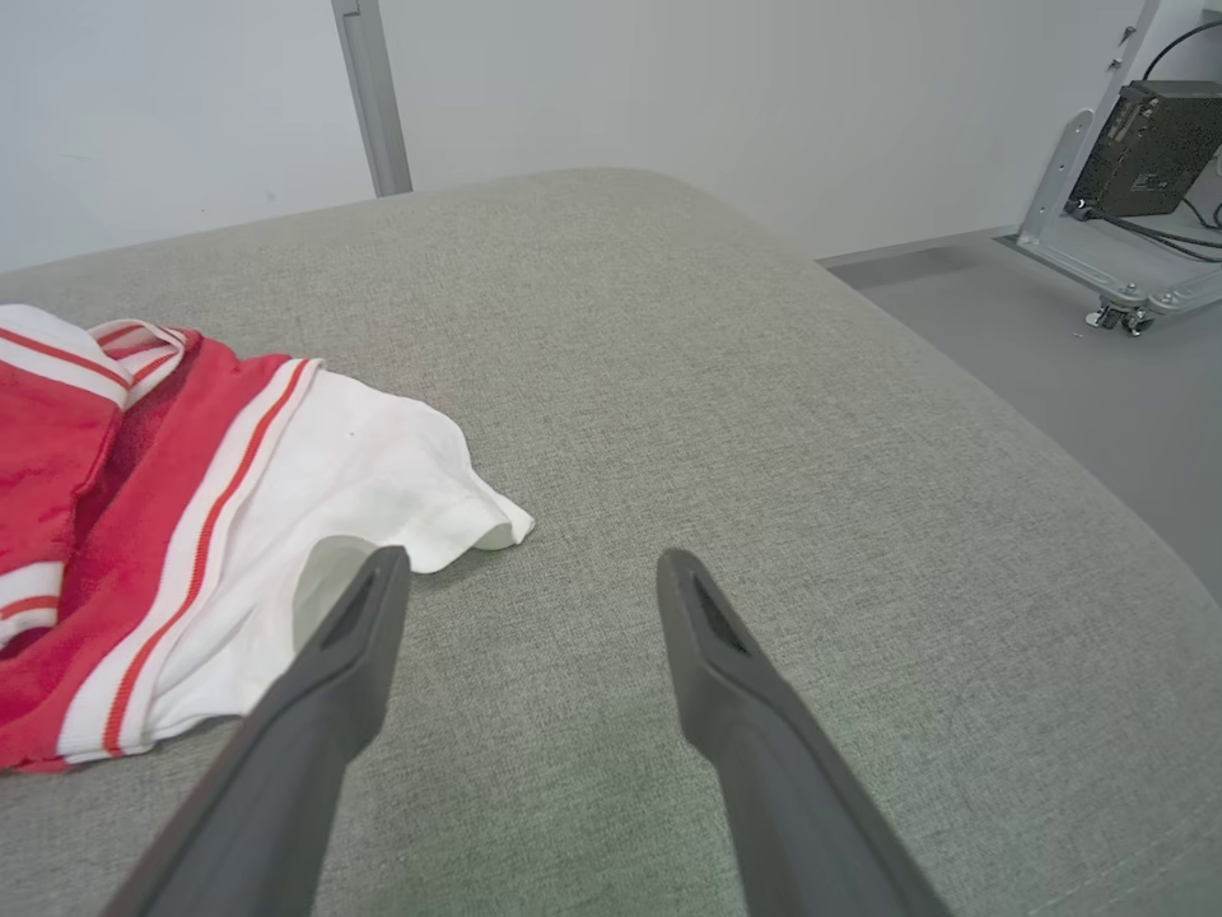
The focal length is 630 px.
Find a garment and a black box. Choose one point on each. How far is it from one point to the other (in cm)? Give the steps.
Garment: pixel (43, 507), depth ~ 17.5 cm
Black box: pixel (1174, 116), depth ~ 89.4 cm
Offset across the image ~ 125.0 cm
Depth offset = 89.4 - 17.5 = 71.9 cm
Straight-line distance = sqrt(offset across the image**2 + depth offset**2) = sqrt(125.0**2 + 71.9**2) = 144.2 cm
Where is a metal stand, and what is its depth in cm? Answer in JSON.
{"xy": [1129, 307], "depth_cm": 86.0}
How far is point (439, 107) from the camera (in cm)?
59.9
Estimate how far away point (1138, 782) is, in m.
0.148
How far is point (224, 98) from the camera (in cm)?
53.1
